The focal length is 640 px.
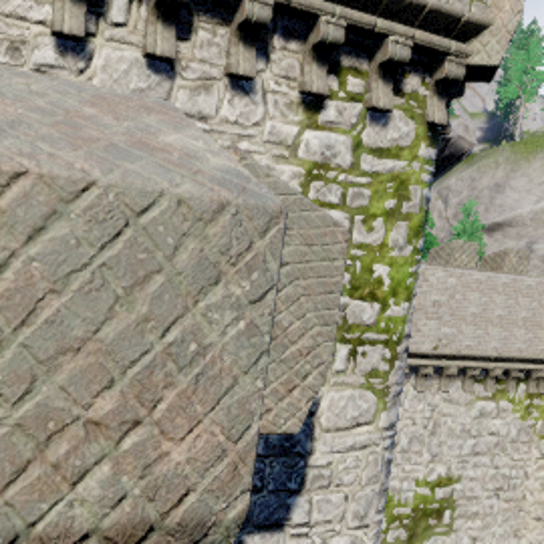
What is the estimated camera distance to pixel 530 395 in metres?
24.2

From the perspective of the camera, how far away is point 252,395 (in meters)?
2.43

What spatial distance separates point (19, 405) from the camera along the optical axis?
195cm

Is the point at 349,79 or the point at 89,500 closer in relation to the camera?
the point at 89,500

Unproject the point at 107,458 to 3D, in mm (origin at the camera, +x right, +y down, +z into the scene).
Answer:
(-565, 627, 2140)

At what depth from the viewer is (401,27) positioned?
318 inches

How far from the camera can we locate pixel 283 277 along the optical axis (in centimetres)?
541

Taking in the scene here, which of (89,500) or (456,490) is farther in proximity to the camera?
(456,490)

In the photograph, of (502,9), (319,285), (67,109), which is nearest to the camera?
(67,109)

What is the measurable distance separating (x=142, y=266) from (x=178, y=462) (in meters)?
0.72

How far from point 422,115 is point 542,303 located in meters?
16.0

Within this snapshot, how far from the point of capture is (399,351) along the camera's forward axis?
923 centimetres

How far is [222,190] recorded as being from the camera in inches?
90.9

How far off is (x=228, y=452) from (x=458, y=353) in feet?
64.7

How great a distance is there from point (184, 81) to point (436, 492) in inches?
742

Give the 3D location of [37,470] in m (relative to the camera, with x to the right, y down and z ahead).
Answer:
(-0.77, 0.64, 2.01)

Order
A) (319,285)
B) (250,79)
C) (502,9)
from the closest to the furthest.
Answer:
(319,285) < (250,79) < (502,9)

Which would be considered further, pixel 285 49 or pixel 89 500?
pixel 285 49

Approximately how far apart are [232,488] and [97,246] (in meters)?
1.05

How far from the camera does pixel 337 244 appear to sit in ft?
18.6

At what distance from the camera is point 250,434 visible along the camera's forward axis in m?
2.45

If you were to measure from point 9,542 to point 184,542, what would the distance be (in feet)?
2.17

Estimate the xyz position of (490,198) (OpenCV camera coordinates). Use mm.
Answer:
(19209, -6923, 63711)
